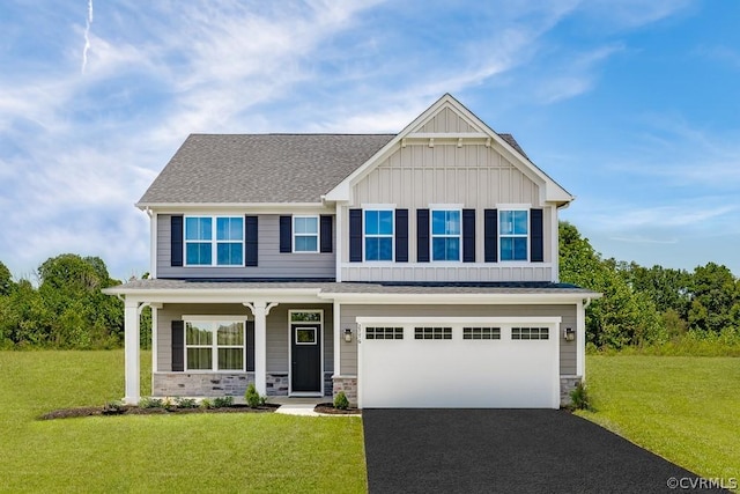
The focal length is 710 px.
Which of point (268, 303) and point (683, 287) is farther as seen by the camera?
point (683, 287)

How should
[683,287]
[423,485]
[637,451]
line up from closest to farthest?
1. [423,485]
2. [637,451]
3. [683,287]

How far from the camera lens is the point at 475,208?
721 inches

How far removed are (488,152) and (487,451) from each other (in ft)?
28.4

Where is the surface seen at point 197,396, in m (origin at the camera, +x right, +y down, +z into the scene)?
(-4.69, 4.05, 19.23)

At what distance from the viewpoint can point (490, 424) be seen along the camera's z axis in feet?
48.4

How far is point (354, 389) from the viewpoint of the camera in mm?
16750

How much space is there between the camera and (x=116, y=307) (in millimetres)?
38438

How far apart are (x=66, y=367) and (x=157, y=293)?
38.6 feet

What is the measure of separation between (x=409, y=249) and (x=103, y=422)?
27.1ft

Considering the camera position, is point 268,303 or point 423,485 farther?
point 268,303

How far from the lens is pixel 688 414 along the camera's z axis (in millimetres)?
16891

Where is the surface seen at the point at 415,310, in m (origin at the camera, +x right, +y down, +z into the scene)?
(1.09, 1.52, 16.91)

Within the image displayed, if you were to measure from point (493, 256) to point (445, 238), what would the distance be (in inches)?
51.1

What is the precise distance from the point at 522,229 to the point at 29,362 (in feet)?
68.6

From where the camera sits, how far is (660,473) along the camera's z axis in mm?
10812

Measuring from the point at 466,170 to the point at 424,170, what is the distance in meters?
1.08

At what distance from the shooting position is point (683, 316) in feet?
159

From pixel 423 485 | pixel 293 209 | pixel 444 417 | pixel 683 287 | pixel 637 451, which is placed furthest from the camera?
pixel 683 287

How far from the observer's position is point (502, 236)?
18.3m

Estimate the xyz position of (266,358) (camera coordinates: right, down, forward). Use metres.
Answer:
(-2.81, 3.02, 19.27)

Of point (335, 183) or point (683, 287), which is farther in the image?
point (683, 287)

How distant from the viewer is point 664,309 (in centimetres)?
5006
